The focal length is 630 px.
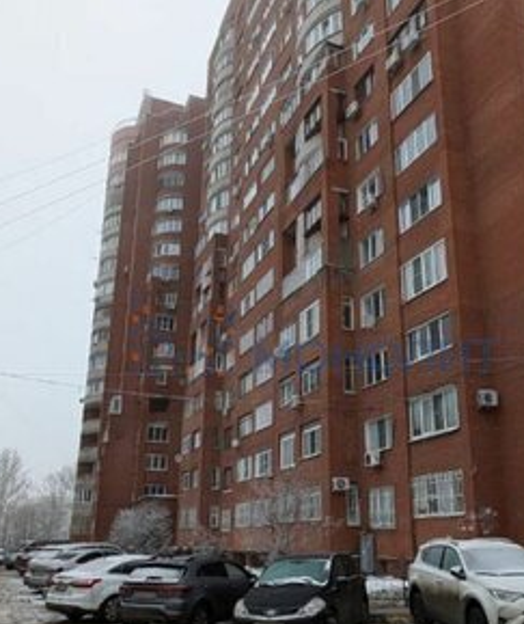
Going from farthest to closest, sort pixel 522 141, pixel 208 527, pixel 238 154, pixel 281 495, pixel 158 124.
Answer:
1. pixel 158 124
2. pixel 238 154
3. pixel 208 527
4. pixel 281 495
5. pixel 522 141

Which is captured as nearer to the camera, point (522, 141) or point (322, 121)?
point (522, 141)

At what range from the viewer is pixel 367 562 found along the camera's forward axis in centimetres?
2342

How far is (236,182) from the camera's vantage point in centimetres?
5168

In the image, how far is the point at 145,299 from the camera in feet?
214

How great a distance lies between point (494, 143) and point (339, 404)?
12.0 metres

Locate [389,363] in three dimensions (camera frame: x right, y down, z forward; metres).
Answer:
(5.29, 2.27, 25.45)

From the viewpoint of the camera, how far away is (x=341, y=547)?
24.7m

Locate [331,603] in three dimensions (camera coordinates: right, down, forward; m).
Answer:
(1.18, 4.91, 9.84)

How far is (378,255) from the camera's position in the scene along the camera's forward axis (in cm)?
2818

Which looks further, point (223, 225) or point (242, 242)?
point (223, 225)

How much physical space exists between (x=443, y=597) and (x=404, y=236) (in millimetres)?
18556

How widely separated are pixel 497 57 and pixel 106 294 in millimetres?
54549

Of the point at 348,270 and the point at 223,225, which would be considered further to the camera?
the point at 223,225

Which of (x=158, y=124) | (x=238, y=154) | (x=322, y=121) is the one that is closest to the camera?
(x=322, y=121)

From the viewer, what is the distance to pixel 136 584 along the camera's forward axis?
1210 centimetres

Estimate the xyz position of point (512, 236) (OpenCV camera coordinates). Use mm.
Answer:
(8724, -2421, 21983)

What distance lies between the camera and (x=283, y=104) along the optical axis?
4111 cm

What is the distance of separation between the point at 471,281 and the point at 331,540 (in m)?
11.8

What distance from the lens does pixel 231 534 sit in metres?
35.9

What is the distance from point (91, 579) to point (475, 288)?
16052 millimetres

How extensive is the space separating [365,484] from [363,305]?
8088 mm

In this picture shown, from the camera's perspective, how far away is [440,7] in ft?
89.8
